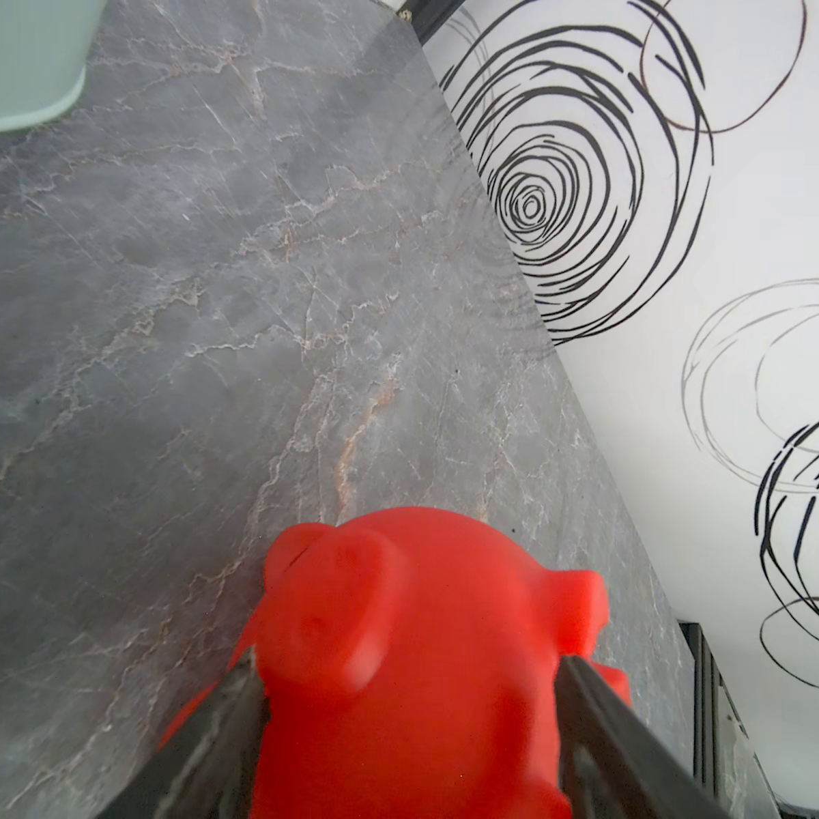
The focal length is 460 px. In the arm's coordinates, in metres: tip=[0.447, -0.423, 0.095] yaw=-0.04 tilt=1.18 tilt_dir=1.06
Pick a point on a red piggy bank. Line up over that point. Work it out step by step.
Red piggy bank: at (412, 629)
Spot straight below the gripper: (406, 673)
Gap right in the image ≈ 0.001 m
Gap up in the image ≈ 0.007 m
Image right, in the arm's axes = (cos(yaw), sin(yaw)) = (cos(-0.04), sin(-0.04)) = (0.999, -0.040)
Image up, in the arm's axes = (-sin(yaw), cos(yaw)) = (0.040, 0.999)
Move = gap right · image right + gap up · image up = 0.001 · (0.999, -0.040) + 0.007 · (0.040, 0.999) = (0.001, 0.007) m
Goal = tip + move = (0.447, -0.423) + (0.001, 0.007) = (0.448, -0.416) m
Length of the move = √(0.001² + 0.007²) = 0.007 m
Lined up already (within 0.02 m)? 0.007 < 0.02, so yes
